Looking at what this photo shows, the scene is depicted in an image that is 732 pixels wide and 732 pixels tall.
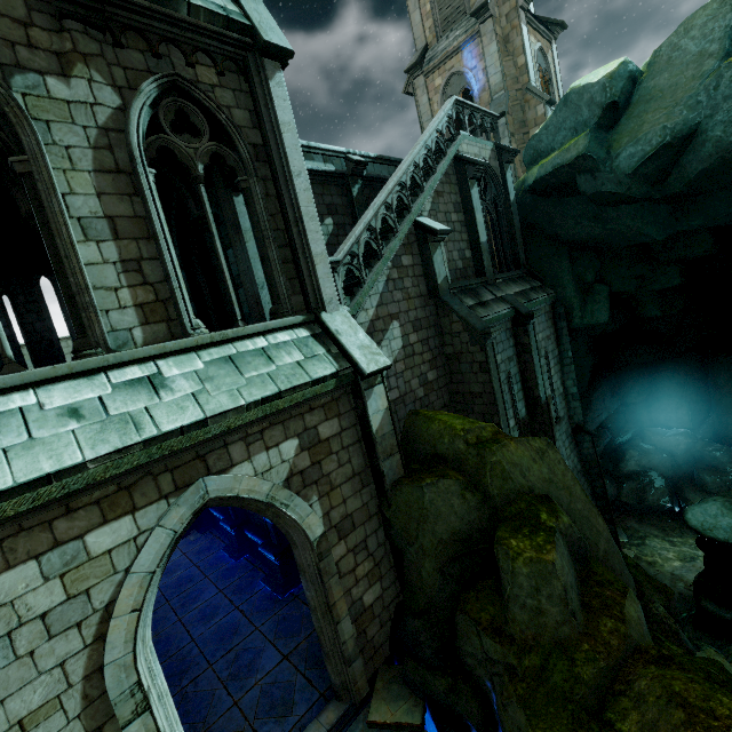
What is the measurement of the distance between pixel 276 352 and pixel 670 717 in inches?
277

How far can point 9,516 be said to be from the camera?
3.96 metres

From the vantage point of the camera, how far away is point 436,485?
716 centimetres

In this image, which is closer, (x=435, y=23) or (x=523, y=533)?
(x=523, y=533)

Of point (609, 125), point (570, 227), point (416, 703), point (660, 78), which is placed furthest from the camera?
point (570, 227)

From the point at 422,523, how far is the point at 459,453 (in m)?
1.56

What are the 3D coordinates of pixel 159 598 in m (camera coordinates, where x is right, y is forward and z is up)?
(-6.54, 11.59, -7.37)

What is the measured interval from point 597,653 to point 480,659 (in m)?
1.80

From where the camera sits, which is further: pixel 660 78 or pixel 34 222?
pixel 660 78

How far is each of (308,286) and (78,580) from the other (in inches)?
229

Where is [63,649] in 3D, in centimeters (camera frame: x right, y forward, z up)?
(-357, 432, -334)

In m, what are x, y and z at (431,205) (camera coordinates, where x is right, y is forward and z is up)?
(2.19, 12.21, 5.36)

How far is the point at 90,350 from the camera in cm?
520

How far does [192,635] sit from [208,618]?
545mm

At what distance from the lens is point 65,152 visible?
5.21m

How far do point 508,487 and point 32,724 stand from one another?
7212 mm

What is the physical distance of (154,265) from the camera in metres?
5.89

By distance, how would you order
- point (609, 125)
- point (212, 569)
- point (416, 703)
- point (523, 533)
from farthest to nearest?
point (212, 569)
point (609, 125)
point (416, 703)
point (523, 533)

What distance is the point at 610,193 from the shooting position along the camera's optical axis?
1134 centimetres

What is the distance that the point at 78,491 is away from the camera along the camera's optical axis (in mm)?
4406

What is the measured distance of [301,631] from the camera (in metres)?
8.98

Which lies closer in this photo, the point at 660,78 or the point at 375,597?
the point at 375,597

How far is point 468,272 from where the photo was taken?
44.2 ft
